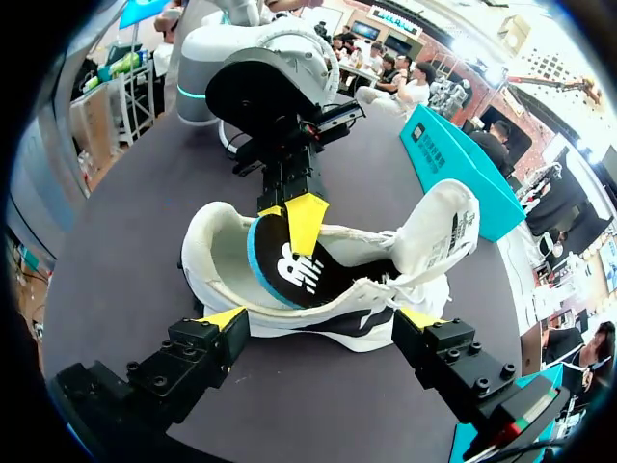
- From where this photo was taken, how far away is the black insole at column 290, row 265? [m] Number only.
= 0.121
- Tell me if the spot at pixel column 197, row 152 is nearer to the camera than 0.6 meters. Write 1 for yes and 0 for no.
= 1
- Compute the depth of the spot at pixel column 377, row 162 in camera coordinates. [m] Number only.
= 0.419
- The spot at pixel column 214, row 113 to the black insole at column 290, row 265, how far? [m] Number only.
= 0.130
